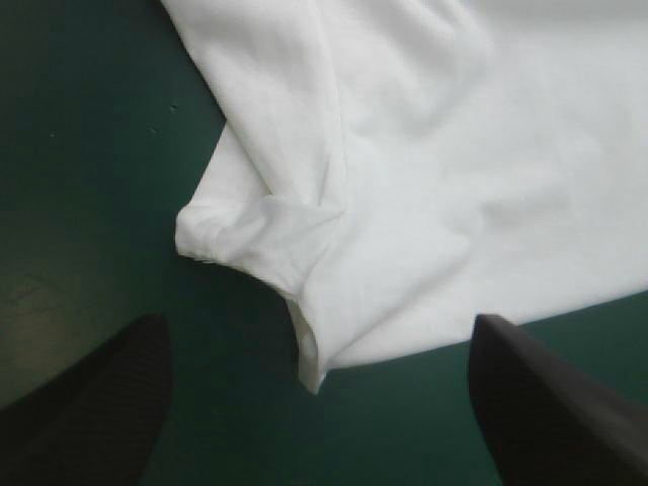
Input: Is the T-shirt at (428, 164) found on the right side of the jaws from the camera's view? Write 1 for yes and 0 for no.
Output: 1
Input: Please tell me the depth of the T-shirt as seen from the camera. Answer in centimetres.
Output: 24.8 cm
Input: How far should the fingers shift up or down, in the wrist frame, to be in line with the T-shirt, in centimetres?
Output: up by 0.9 cm
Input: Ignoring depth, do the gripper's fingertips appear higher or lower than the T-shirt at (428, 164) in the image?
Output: lower
